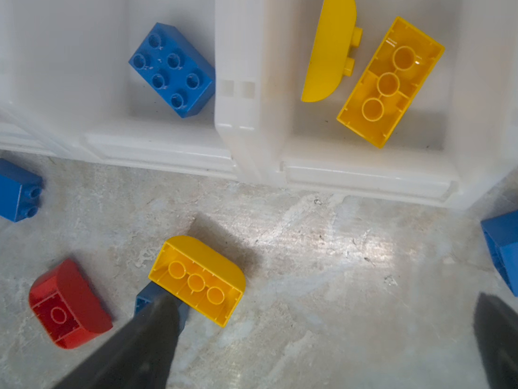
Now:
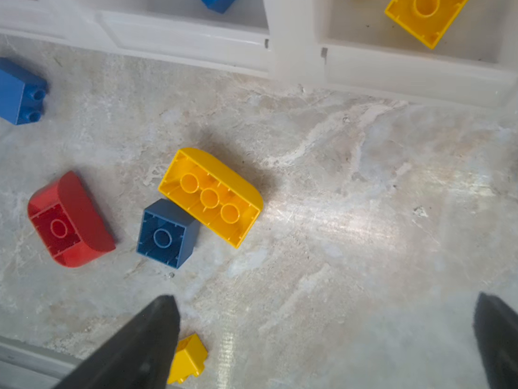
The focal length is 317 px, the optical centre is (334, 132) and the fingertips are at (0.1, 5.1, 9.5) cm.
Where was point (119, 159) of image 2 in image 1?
[112, 244]
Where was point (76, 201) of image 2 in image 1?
[73, 289]
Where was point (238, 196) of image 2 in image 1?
[221, 280]
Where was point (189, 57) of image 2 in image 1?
[166, 164]
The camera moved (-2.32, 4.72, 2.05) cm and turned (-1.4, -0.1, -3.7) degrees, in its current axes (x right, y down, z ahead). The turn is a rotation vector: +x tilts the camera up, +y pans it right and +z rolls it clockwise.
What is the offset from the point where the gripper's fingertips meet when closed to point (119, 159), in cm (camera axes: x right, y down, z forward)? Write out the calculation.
Match in image 1: (112, 244)
Lens distortion: small, but non-square pixels can throw off triangulation
Depth ≈ 23.3 cm
Right of the camera ≈ -15.8 cm
Down from the camera ≈ 1.8 cm
Offset = (right, down, depth) − fingertips = (-15.8, 1.8, 23.3) − (0.1, 5.1, 9.5) = (-15.9, -3.3, 13.8) cm
Between the fingers? no
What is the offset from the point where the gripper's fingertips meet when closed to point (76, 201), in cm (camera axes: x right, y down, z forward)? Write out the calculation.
Match in image 1: (73, 289)
Lens distortion: small, but non-square pixels can throw off triangulation
Depth ≈ 22.9 cm
Right of the camera ≈ -18.6 cm
Down from the camera ≈ 4.6 cm
Offset = (right, down, depth) − fingertips = (-18.6, 4.6, 22.9) − (0.1, 5.1, 9.5) = (-18.7, -0.5, 13.4) cm
Between the fingers? no
